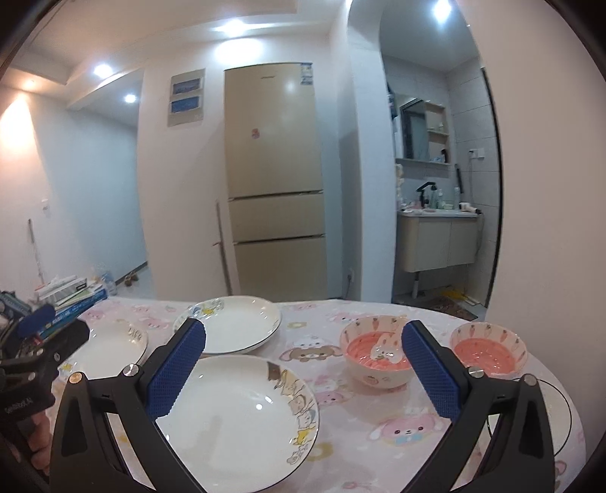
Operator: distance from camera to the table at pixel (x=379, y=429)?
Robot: 0.6 ft
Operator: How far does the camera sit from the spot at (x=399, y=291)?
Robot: 6.6 ft
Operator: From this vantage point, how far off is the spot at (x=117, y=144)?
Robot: 7.8 ft
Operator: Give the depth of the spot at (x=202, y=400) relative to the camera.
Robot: 0.8 ft
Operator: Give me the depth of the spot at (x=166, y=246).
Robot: 5.6 ft
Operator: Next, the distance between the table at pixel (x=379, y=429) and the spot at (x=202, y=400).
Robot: 0.7 ft
